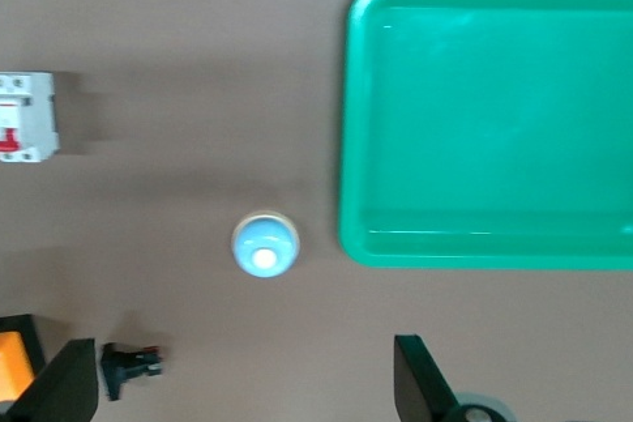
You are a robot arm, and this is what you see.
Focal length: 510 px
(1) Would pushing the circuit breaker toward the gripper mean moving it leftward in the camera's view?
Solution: no
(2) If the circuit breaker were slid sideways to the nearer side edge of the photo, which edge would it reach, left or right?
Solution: left
